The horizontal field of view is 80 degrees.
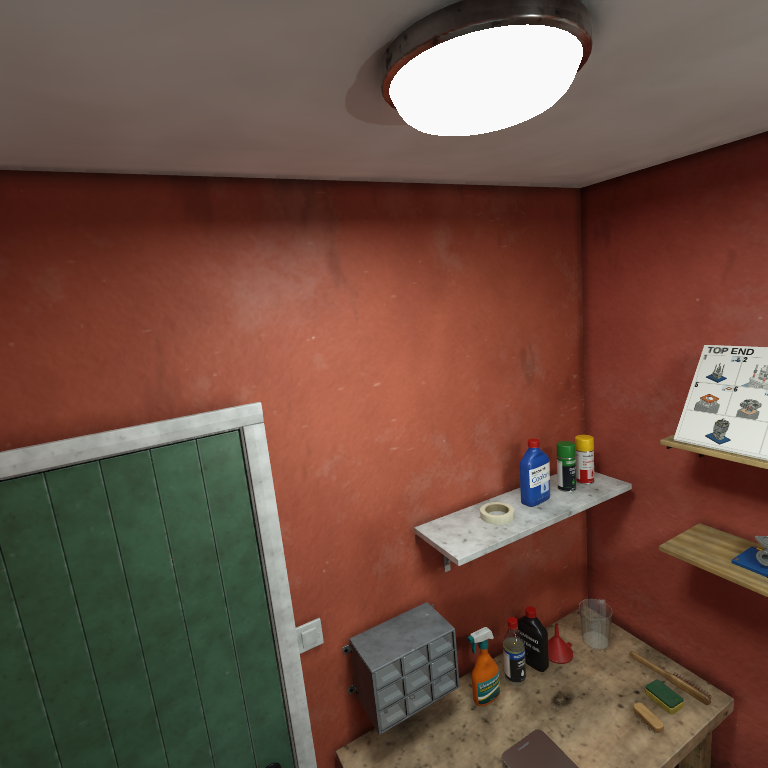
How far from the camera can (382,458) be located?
1429 millimetres

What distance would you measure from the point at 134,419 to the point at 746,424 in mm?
1567

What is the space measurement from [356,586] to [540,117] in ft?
4.45

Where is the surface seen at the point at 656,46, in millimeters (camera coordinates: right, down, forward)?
(413, -511, 687)

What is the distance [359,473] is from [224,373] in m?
0.51

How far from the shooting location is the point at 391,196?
52.71 inches

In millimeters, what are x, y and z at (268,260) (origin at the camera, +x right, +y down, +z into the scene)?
(-303, -324, 1192)

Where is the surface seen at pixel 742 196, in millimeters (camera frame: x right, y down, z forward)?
(1005, -526, 1272)

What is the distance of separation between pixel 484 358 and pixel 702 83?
0.91 meters

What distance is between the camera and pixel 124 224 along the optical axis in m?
1.03

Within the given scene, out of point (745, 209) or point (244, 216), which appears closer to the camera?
point (244, 216)

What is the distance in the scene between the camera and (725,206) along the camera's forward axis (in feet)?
4.30

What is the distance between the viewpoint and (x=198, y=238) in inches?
43.56

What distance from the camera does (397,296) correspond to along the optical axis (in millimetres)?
1387

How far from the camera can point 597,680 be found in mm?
1629

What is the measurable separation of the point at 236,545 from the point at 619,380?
1.44 metres

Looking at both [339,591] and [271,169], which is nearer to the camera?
[271,169]

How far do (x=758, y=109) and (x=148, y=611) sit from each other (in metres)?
1.80

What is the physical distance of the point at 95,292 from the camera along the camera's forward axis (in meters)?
1.02

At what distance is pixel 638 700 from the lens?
1.54 metres

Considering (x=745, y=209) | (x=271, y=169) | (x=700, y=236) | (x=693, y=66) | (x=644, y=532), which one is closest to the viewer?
(x=693, y=66)

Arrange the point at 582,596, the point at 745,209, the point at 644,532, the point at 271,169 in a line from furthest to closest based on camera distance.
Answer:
the point at 582,596 > the point at 644,532 > the point at 745,209 > the point at 271,169

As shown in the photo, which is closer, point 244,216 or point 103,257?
point 103,257
